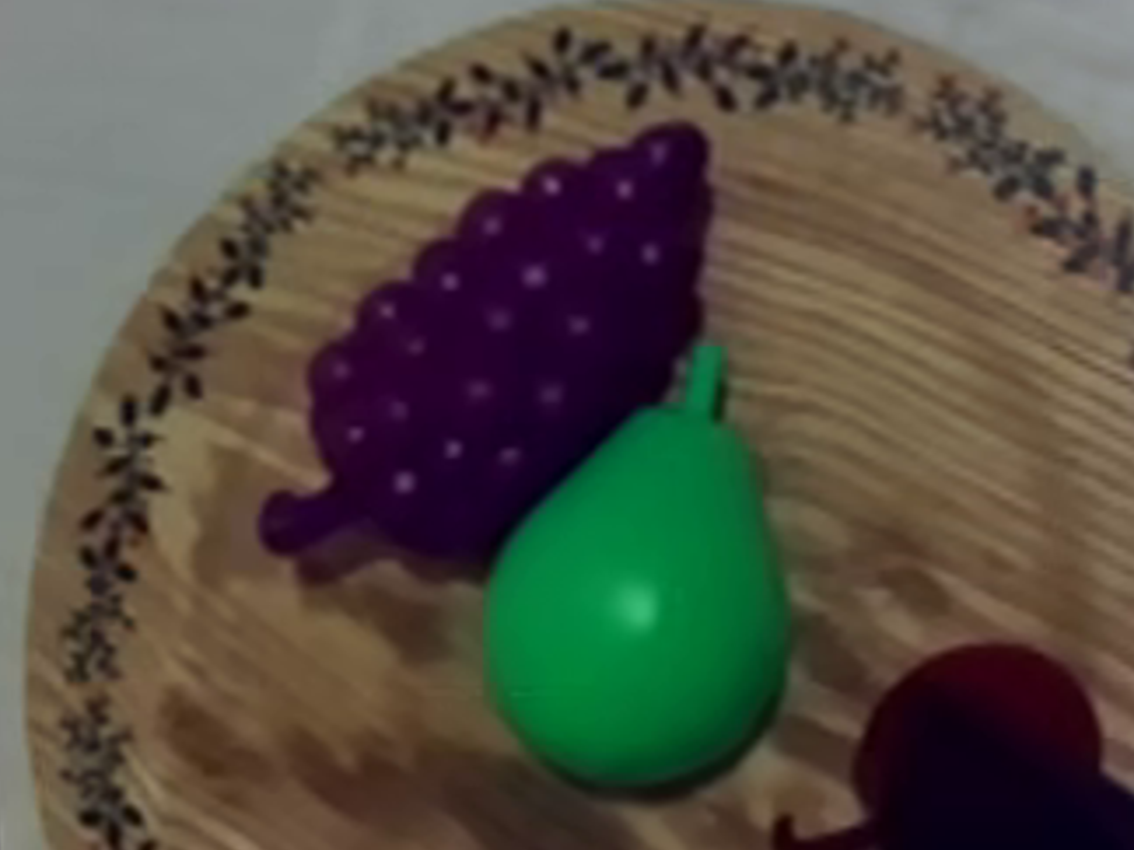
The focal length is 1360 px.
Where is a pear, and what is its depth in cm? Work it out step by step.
Location: (635, 603)
Edges: (591, 457), (676, 782)
Apparent span = sqrt((676 - 591)^2 + (782 - 457)^2) = 336 px
True span ≈ 7.2 cm
Depth = focal length * true span / apparent span = 1360 * 7.2 / 336 = 29.1 cm
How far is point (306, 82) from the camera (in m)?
0.416
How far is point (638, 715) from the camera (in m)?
0.267
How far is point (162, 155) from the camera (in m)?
0.429
